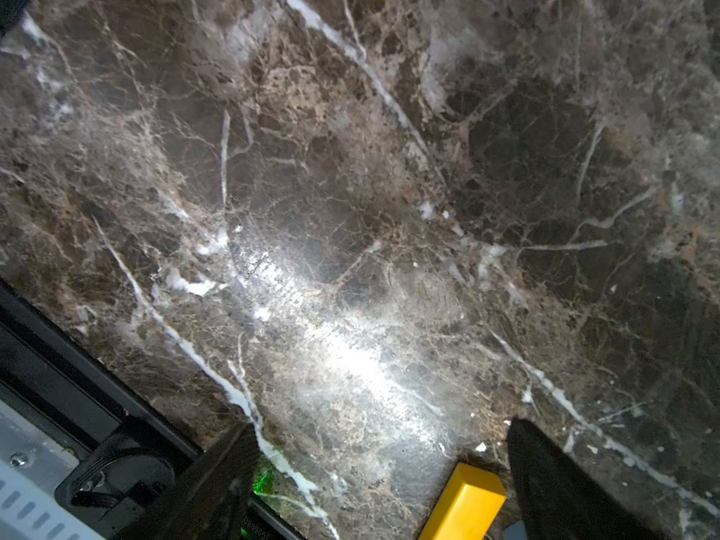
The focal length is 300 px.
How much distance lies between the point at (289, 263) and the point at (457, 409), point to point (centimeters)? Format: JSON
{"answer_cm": 13}
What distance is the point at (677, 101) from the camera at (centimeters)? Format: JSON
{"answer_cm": 14}
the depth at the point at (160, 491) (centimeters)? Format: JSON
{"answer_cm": 19}
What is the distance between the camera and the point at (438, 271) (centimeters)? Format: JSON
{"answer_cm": 16}
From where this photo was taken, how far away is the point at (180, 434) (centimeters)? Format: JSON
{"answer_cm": 19}
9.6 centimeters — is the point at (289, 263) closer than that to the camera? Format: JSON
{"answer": false}
